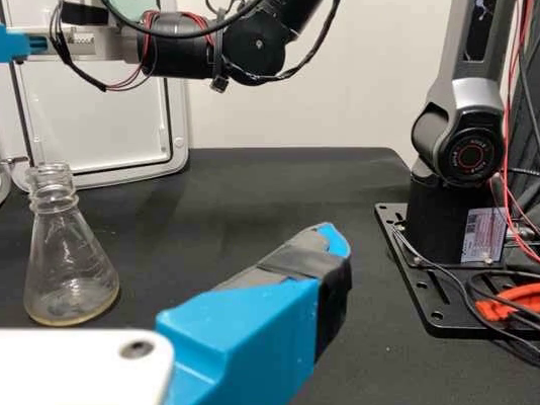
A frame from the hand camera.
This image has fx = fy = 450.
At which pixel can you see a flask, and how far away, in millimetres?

(68,248), 372 mm

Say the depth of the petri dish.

I can't spot any petri dish.

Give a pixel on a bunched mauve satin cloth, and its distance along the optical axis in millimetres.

I can't answer that: there isn't a bunched mauve satin cloth in the photo.

